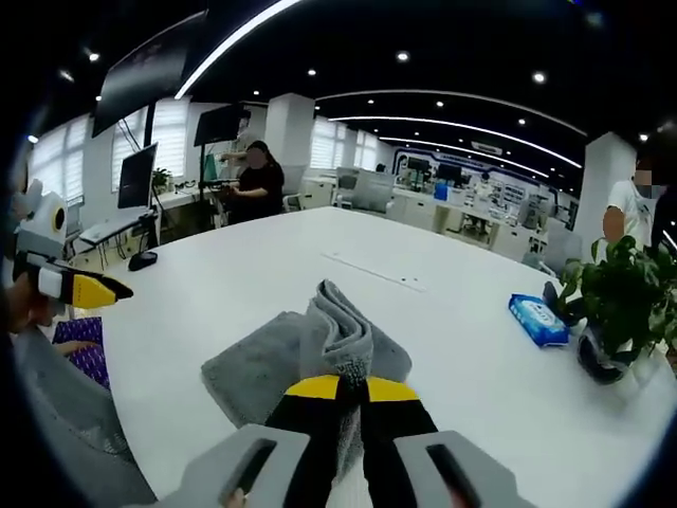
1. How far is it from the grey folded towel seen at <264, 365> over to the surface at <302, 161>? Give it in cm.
Roughly 465.8 centimeters.
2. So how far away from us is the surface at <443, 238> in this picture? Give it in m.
Approximately 0.936 meters.
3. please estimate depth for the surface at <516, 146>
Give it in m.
Somewhere near 3.843 meters.
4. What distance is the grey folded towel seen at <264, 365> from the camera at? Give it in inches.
About 9.5 inches.
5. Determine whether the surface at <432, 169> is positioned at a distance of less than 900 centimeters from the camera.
yes
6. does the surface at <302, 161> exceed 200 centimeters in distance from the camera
yes
